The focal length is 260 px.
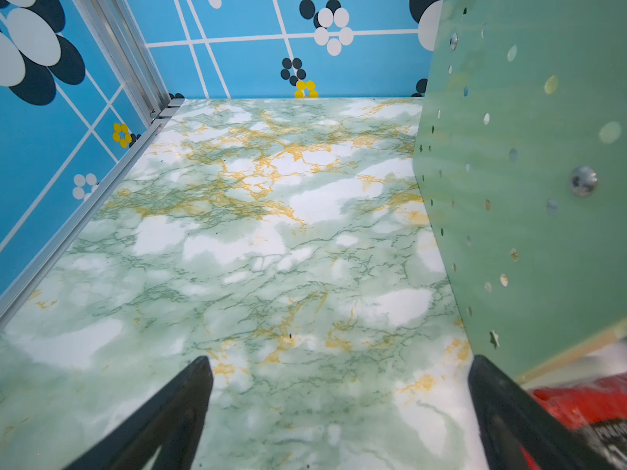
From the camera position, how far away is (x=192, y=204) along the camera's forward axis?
0.868 ft

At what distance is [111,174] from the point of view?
1.181 ft

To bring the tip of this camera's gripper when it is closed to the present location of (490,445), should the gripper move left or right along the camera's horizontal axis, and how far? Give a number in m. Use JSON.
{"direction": "right", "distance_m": 0.046}

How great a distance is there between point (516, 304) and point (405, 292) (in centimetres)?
8.0

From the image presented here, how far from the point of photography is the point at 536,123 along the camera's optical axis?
0.090 metres

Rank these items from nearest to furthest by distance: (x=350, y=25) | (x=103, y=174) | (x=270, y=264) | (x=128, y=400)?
(x=128, y=400) < (x=270, y=264) < (x=350, y=25) < (x=103, y=174)

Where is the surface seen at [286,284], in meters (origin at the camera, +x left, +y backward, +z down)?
(0.019, -0.204, 0.034)

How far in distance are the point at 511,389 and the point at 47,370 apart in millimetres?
249

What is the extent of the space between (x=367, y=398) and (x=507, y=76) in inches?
6.68

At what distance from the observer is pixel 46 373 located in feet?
0.607

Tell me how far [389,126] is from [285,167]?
14.4 centimetres

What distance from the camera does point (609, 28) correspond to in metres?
0.060

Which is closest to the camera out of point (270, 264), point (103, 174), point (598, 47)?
point (598, 47)

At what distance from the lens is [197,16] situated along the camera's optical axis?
354mm

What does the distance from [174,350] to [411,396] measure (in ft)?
0.494

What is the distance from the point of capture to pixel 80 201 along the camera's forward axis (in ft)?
1.130

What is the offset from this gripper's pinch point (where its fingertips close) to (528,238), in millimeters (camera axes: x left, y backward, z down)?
(-80, -4, -43)

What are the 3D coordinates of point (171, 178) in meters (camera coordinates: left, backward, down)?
(0.148, -0.290, -0.057)

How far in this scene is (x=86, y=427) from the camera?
0.165 metres

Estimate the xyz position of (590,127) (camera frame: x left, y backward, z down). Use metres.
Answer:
(-0.083, -0.069, -0.030)

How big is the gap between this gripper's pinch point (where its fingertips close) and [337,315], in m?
0.090

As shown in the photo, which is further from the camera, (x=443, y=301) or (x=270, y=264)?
(x=270, y=264)

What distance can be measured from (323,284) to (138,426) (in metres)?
0.140

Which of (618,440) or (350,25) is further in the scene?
(350,25)

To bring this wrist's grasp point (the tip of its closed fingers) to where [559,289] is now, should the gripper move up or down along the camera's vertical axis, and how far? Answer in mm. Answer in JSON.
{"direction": "up", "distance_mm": 26}

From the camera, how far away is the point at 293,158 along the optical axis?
295mm

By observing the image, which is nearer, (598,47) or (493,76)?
(598,47)
